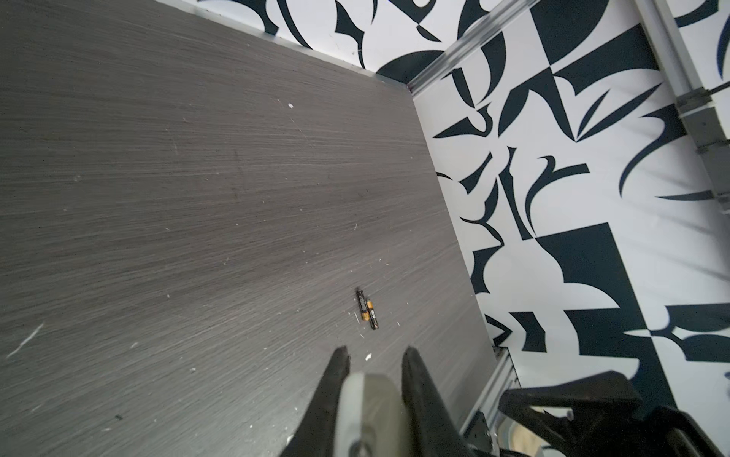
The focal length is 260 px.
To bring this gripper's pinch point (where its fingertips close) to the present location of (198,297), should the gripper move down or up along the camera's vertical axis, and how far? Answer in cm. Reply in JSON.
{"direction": "down", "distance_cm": 2.6}

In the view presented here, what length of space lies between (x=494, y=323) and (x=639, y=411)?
0.590m

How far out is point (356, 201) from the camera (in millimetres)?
458

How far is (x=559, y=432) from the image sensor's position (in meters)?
0.176

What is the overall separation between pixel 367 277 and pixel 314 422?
0.369m

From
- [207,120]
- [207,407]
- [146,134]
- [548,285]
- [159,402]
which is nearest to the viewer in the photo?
[159,402]

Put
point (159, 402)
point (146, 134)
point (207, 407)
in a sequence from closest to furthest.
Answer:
point (159, 402)
point (207, 407)
point (146, 134)

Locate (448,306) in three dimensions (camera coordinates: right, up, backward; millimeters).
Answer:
(164, -182, -564)

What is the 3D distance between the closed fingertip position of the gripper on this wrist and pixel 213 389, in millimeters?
251

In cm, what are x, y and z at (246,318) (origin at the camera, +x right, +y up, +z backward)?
(-14.6, -10.7, -29.0)

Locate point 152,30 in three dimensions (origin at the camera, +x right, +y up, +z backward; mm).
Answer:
(-264, 207, -302)

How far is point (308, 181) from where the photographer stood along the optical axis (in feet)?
1.305

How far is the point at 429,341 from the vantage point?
49.1cm

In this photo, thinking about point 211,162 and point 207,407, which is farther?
point 211,162

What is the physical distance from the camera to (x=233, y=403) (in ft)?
0.862

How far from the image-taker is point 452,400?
49.0cm

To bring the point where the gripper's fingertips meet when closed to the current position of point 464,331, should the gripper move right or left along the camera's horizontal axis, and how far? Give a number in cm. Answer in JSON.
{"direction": "right", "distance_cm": 20.6}

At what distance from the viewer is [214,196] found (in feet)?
0.985

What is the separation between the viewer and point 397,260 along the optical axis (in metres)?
0.489

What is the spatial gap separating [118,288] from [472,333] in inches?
24.57

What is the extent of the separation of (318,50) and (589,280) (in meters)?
0.728

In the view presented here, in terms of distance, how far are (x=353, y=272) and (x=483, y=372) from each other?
41.8 centimetres

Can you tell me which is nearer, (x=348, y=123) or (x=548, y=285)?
(x=348, y=123)

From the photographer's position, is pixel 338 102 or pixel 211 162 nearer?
pixel 211 162

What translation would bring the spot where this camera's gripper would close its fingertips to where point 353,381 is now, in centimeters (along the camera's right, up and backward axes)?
(-0.5, 0.8, 2.3)

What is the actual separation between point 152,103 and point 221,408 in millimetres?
312

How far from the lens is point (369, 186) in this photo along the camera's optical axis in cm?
49.2
